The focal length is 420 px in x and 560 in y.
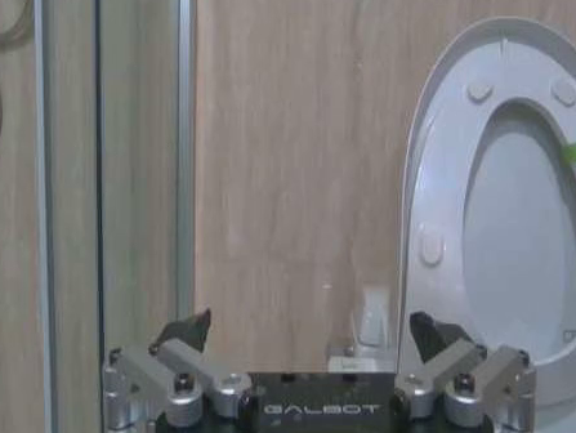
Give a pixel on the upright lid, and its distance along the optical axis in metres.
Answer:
(427, 188), 0.631 metres

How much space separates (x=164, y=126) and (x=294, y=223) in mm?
332

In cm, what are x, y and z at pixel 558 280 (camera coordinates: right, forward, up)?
(44.0, 67.1, -7.8)

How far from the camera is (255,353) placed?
3.292 ft

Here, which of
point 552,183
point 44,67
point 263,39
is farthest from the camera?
point 263,39

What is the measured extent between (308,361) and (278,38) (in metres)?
0.565

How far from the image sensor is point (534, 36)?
0.672 meters

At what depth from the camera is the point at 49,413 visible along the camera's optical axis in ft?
1.734

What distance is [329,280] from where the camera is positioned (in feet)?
3.230

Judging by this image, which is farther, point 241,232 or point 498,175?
point 241,232

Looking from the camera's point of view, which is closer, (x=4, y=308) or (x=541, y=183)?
(x=541, y=183)

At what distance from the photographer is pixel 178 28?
2.927 feet

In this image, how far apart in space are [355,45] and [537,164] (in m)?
0.424

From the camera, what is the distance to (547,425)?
660mm

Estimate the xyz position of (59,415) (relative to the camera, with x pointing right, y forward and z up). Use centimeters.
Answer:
(-29.0, 53.9, -18.9)

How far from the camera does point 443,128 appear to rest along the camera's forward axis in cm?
64.7

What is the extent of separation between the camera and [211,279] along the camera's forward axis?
0.997 m

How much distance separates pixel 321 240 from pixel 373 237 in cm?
12.1
